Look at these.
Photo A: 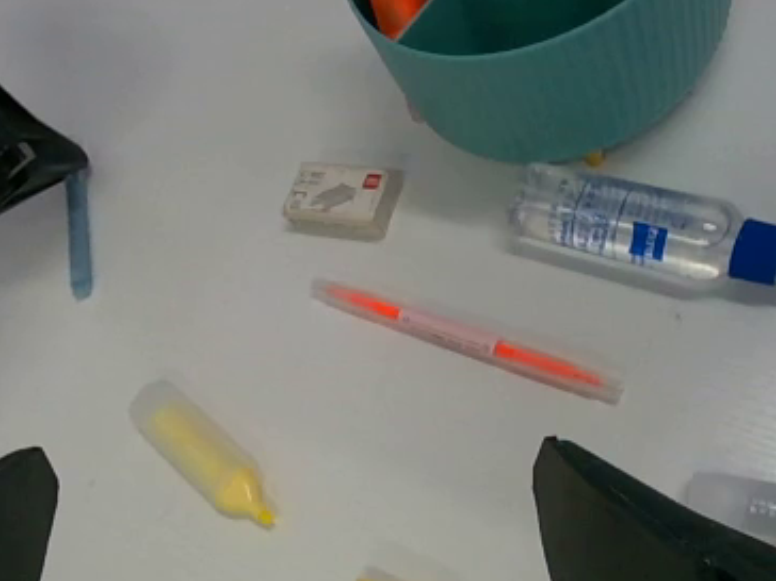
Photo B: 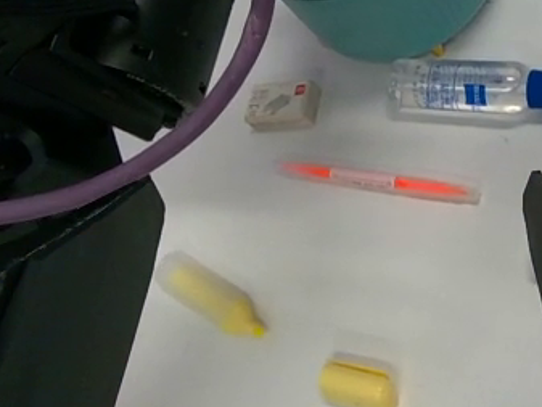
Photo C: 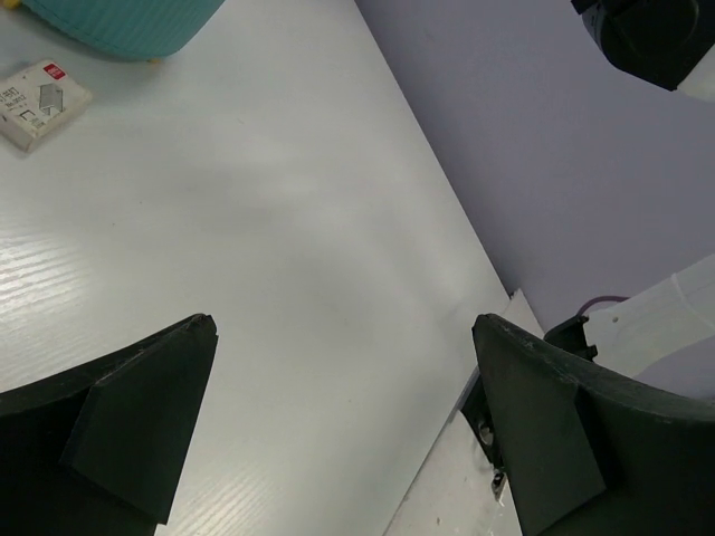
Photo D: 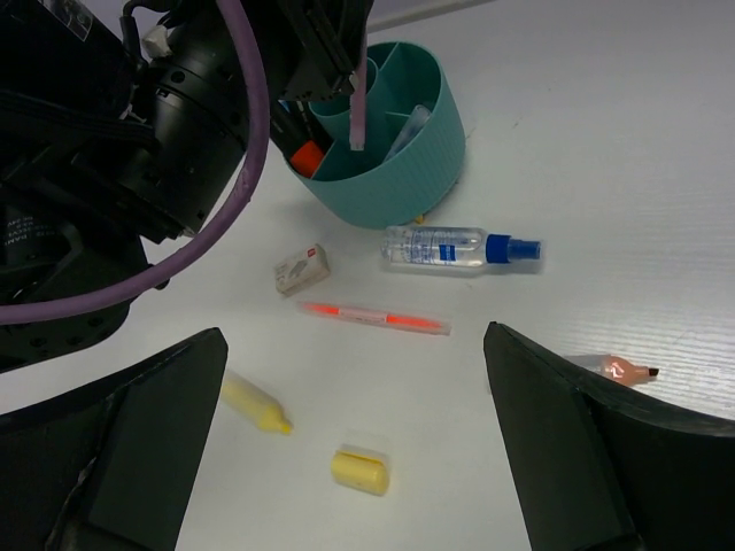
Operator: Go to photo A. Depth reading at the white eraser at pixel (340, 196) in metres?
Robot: 0.406 m.
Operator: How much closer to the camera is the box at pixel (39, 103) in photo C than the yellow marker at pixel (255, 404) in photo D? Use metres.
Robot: 0.153 m.
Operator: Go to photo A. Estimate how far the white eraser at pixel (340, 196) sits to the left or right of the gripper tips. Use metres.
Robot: 0.015 m right.
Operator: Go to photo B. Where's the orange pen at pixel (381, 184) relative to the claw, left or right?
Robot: Right.
